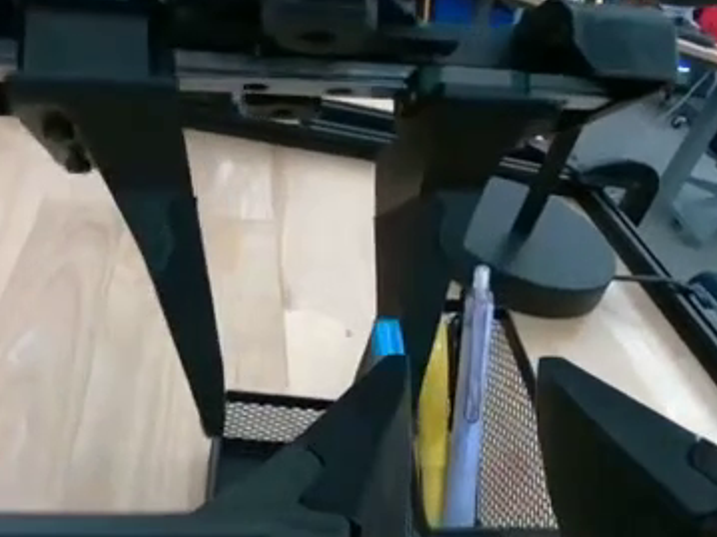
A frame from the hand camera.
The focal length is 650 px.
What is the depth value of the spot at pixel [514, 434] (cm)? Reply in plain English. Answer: I'd say 22.0 centimetres.
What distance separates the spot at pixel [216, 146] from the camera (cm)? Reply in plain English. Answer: About 50.4 centimetres from the camera.
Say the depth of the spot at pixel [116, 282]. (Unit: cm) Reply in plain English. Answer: Roughly 35.7 centimetres from the viewpoint.
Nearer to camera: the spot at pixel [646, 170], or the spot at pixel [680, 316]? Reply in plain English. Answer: Going with the spot at pixel [680, 316].
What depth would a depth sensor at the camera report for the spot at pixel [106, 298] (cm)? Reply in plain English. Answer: Depth: 34.6 centimetres.
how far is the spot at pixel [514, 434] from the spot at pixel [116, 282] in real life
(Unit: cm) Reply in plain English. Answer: My estimate is 23.5 centimetres.
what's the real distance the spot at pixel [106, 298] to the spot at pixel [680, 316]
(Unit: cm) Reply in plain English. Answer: They're about 39.4 centimetres apart.
